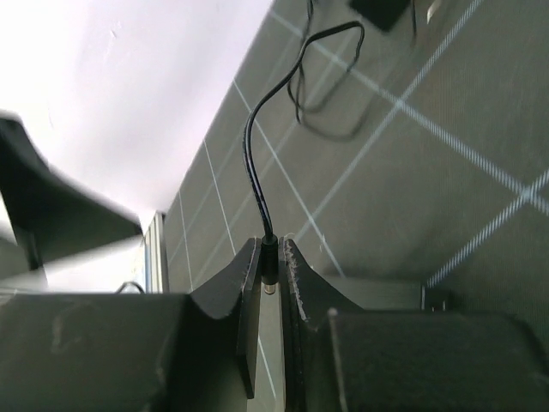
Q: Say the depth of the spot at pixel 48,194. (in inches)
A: 7.6
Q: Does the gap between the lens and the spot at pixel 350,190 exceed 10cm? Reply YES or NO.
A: YES
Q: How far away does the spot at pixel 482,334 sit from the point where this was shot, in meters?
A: 0.032
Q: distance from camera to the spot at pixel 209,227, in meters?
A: 0.438
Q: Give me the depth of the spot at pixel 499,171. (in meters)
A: 0.159
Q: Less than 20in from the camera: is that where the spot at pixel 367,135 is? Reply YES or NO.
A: YES
